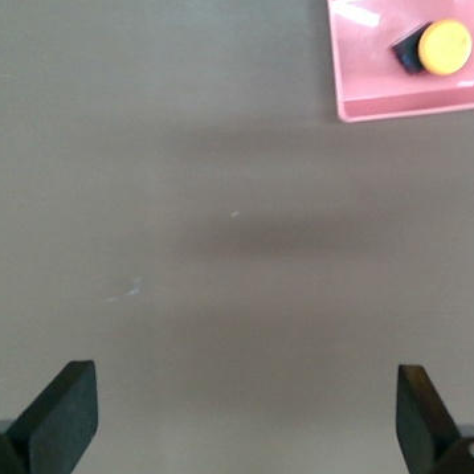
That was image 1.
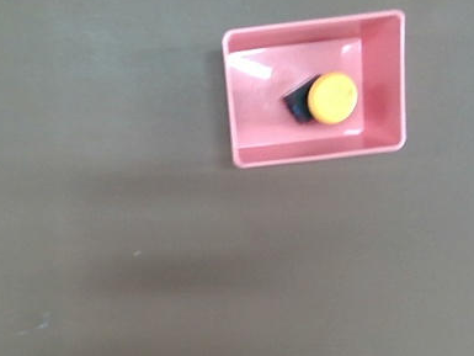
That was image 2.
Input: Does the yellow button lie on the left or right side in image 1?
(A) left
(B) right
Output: (B) right
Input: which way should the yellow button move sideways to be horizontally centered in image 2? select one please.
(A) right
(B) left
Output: (B) left
